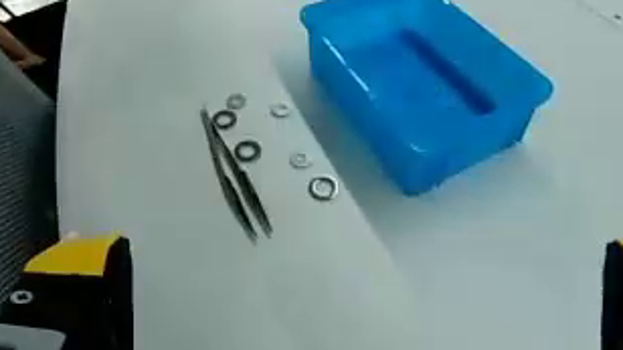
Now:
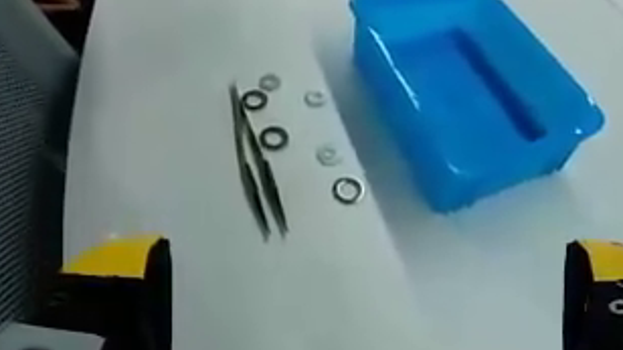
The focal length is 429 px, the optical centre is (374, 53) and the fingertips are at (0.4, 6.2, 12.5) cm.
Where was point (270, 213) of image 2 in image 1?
[253, 218]
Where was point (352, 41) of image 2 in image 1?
[308, 52]
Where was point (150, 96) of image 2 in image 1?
[125, 128]
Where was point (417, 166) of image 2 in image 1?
[384, 157]
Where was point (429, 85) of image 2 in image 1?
[386, 83]
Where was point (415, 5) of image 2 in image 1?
[363, 10]
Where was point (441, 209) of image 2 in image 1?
[412, 192]
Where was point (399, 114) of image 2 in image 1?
[360, 112]
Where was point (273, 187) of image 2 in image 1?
[253, 194]
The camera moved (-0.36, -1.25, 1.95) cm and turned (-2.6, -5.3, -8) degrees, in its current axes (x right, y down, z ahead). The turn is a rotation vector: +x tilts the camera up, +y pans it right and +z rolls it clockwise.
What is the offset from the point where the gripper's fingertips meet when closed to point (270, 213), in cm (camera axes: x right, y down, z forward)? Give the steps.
In image 1: (253, 218)
Lens distortion: large, but it has little effect on this depth
Without the rotation = (253, 218) rotated by (2.6, 5.3, 8) degrees = (277, 178)
Parallax in y = 178 - 213 = -35 px
Pixels from centre = 178 - 53 = 125 px
Depth = (focal length * move down - pixels from centre * move ahead) / parallax = (429 * (-1.25) - 125 * 1.95) / (-35) = (-536.25 - 243.75) / (-35) = -780 / (-35) = 22.3 cm
Right of the camera: about -5.8 cm
Down from the camera: about 8.9 cm
Offset = (right, down, depth) - fingertips = (-5.8, 8.9, 22.3) - (0.4, 6.2, 12.5) = (-6.2, 2.7, 9.8) cm
Between the fingers? no
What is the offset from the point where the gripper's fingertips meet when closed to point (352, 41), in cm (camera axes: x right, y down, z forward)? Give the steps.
In image 1: (308, 52)
Lens distortion: small
Without the rotation = (308, 52) rotated by (2.6, 5.3, 8) degrees = (350, 26)
Parallax in y = 26 - 41 = -15 px
Pixels from centre = 26 - 53 = -27 px
Depth = (focal length * move down - pixels from centre * move ahead) / parallax = (429 * (-1.25) - (-27) * 1.95) / (-15) = (-536.25 - (-52.65)) / (-15) = -483.6 / (-15) = 32.2 cm
Right of the camera = (x - centre x) * depth / focal length = (352 - 374) * 32.2 / 429 = -1.7 cm
Down from the camera = (y - centre y) * depth / focal length = (41 - 53) * 32.2 / 429 = -0.9 cm
Offset = (right, down, depth) - fingertips = (-1.7, -0.9, 32.2) - (0.4, 6.2, 12.5) = (-2.1, -7.1, 19.7) cm
Between the fingers? no
